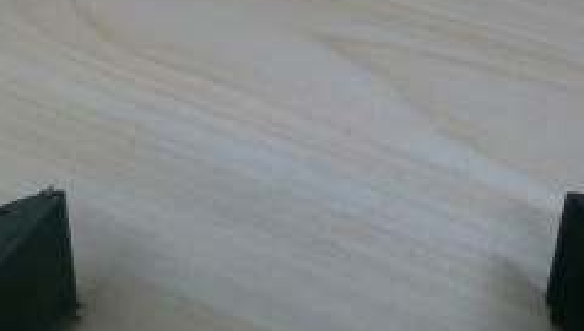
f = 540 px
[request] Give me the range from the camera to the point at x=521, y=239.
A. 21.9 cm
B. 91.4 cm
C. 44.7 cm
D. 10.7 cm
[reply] D.
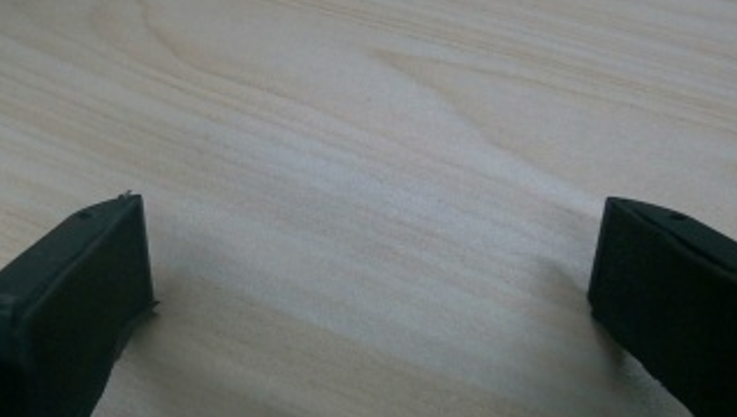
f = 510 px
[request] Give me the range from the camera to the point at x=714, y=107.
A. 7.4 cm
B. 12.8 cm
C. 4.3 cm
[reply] B.
